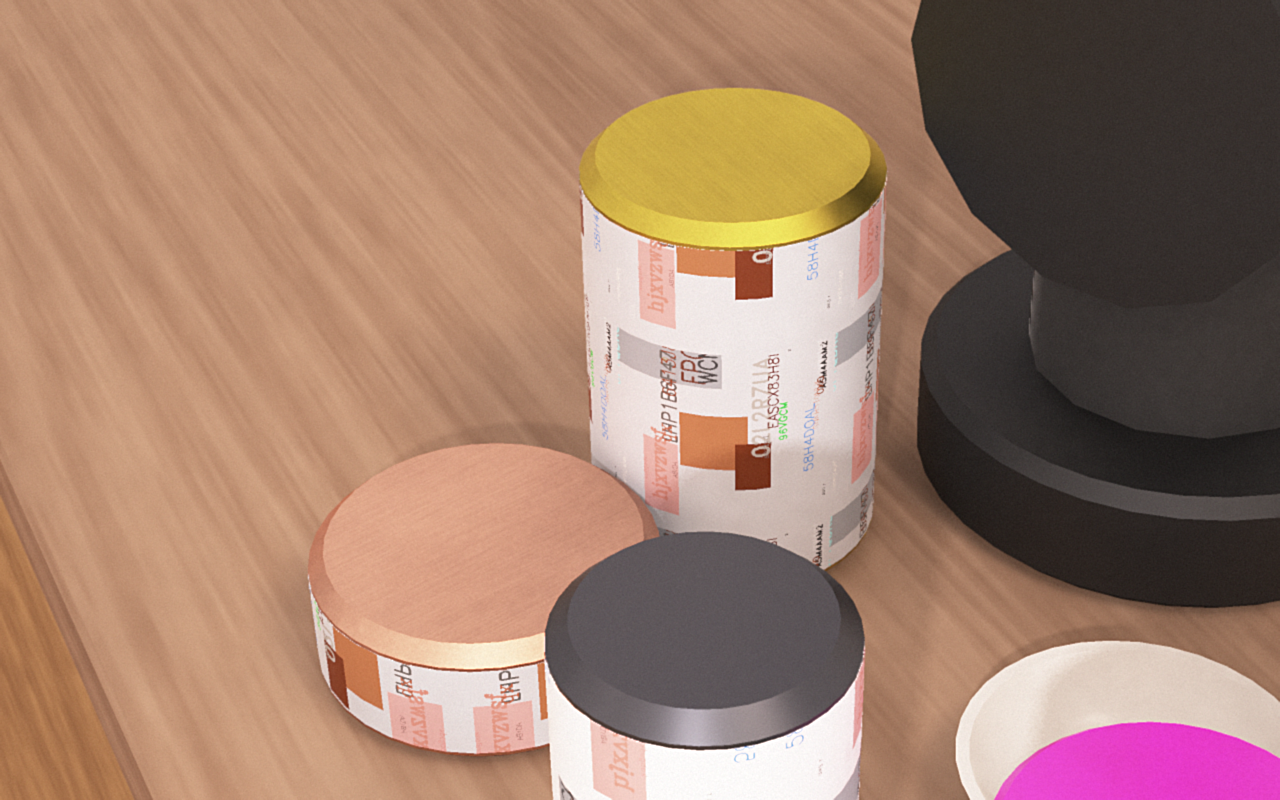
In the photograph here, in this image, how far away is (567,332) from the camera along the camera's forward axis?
69.9 centimetres

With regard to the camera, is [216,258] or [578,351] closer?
[578,351]

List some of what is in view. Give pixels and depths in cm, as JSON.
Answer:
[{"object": "can", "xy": [737, 315], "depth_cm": 54.5}]

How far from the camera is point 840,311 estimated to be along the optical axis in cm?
55.5

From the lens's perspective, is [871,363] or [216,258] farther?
[216,258]

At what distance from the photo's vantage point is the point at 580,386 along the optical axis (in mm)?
676

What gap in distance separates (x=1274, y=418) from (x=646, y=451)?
15.9 centimetres

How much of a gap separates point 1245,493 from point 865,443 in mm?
93

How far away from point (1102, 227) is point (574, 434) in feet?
0.571

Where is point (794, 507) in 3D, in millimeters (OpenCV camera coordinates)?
(38, 27, 581)

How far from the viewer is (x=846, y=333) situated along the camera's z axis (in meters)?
0.561

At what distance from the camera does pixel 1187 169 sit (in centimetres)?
52.5

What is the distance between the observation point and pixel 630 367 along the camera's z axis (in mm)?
565

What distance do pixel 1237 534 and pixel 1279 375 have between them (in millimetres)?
43

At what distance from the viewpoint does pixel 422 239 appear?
74.5cm

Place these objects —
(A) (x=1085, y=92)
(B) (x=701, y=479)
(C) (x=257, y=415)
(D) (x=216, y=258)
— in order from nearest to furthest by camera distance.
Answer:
(A) (x=1085, y=92) → (B) (x=701, y=479) → (C) (x=257, y=415) → (D) (x=216, y=258)

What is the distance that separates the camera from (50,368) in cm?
69.0

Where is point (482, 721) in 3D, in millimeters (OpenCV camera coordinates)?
(-36, 74, 540)
